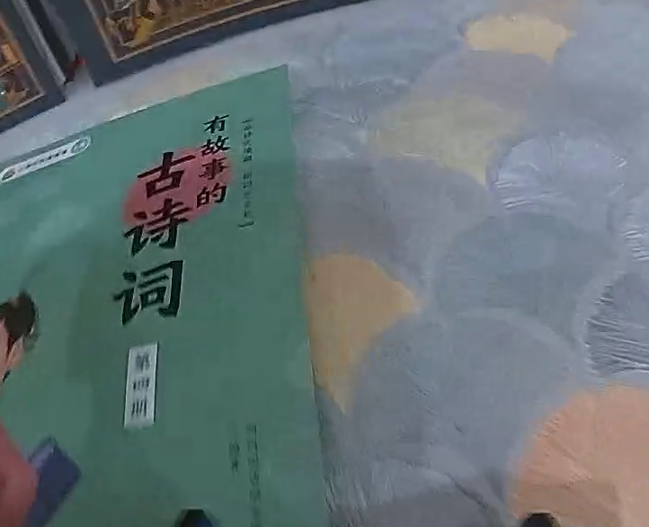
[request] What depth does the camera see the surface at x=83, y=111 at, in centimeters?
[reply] About 26.2 cm from the camera.
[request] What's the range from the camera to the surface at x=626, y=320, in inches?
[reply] About 5.7 in.
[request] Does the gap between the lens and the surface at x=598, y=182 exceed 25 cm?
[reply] no
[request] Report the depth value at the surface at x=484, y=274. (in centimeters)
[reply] It's 16.1 cm away.
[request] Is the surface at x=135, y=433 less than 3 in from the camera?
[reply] no
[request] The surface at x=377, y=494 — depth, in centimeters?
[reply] It's about 12.9 cm away.
